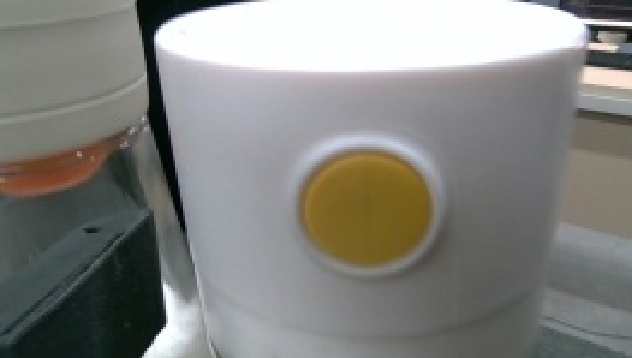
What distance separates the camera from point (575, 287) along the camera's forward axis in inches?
65.69

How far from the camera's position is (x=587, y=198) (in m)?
1.398

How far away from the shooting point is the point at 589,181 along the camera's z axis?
1376 mm

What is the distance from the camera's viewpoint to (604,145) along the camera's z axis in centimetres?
132.6

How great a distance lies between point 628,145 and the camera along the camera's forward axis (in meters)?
1.296

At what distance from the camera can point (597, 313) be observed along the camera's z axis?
153.8 cm
